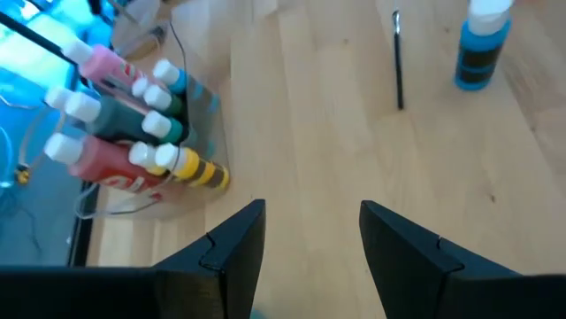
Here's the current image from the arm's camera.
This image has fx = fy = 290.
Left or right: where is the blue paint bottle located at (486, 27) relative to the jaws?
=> Right
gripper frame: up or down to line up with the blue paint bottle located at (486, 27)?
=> Up
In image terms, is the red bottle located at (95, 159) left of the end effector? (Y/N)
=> Y
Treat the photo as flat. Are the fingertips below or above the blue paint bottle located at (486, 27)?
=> Below
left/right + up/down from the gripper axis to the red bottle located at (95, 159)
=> Left by 21.9 cm, down by 4.7 cm
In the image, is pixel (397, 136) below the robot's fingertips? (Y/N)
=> N
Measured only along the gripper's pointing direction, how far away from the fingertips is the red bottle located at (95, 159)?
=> 19.4 cm
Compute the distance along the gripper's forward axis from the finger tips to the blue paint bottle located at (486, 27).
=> 15.1 cm
